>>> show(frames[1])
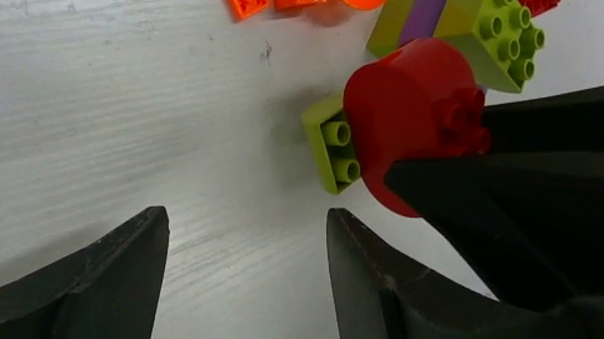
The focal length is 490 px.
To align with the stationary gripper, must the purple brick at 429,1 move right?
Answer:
nope
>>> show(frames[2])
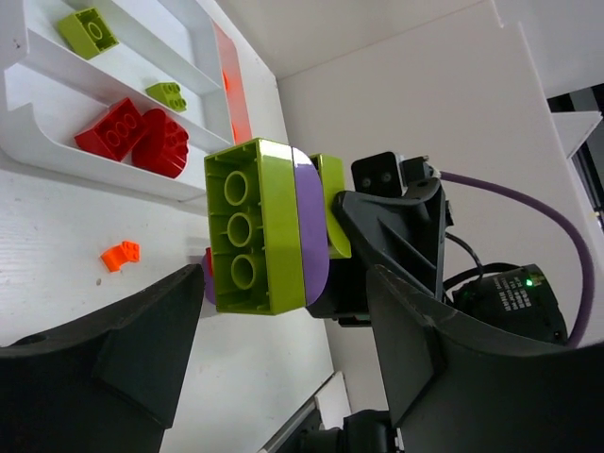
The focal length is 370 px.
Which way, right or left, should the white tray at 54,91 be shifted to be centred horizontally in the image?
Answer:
right
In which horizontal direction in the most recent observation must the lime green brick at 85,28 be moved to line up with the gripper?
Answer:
right
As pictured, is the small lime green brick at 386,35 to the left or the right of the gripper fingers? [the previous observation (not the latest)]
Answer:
right
